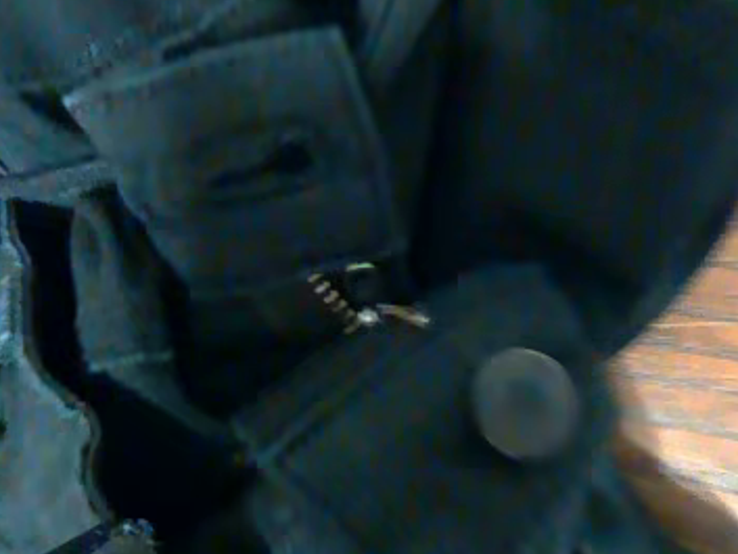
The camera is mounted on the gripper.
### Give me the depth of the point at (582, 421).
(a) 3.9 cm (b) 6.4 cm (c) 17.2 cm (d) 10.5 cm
d

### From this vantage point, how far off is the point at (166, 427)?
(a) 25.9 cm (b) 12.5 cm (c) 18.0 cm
b

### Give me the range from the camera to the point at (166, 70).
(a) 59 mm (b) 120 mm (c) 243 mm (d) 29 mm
b

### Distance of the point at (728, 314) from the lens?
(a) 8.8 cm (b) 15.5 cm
b

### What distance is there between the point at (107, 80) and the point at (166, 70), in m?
0.011 m.

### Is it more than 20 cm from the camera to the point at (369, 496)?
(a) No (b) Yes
a

